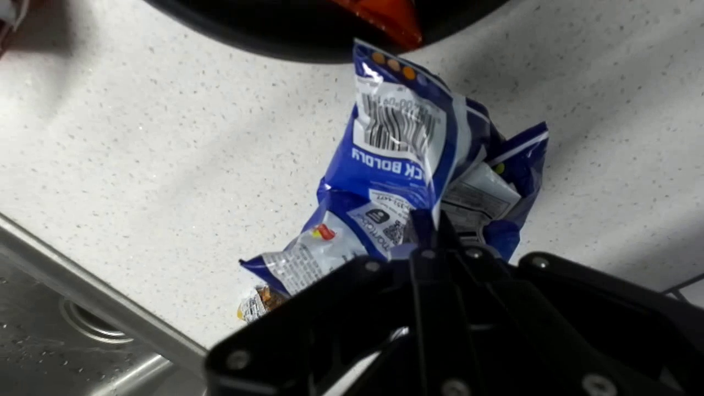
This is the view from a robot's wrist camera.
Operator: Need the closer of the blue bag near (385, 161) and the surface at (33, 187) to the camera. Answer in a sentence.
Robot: Of the blue bag near (385, 161) and the surface at (33, 187), the shallower in depth is the blue bag near (385, 161).
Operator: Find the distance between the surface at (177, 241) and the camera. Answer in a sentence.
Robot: From the lens, the surface at (177, 241) is about 340 millimetres away.
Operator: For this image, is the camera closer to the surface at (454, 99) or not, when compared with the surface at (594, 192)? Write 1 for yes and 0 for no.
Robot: 1
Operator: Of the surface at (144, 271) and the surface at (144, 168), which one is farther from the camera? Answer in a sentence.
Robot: Between the surface at (144, 168) and the surface at (144, 271), the greater distance from the camera belongs to the surface at (144, 271).
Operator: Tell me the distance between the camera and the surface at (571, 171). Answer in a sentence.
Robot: The surface at (571, 171) sits 301 millimetres from the camera.
